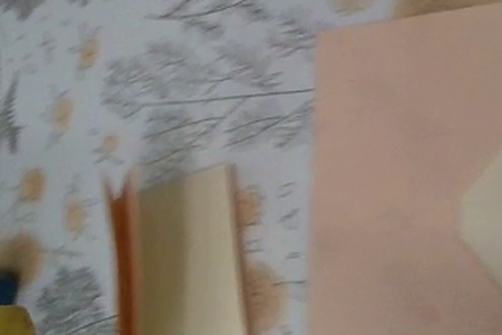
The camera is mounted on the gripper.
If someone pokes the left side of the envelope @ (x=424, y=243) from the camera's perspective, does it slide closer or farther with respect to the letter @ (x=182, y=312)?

Farther.

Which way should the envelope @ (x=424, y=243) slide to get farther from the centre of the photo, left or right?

Right.

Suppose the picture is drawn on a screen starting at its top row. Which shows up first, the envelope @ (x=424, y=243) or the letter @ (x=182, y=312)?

The envelope.

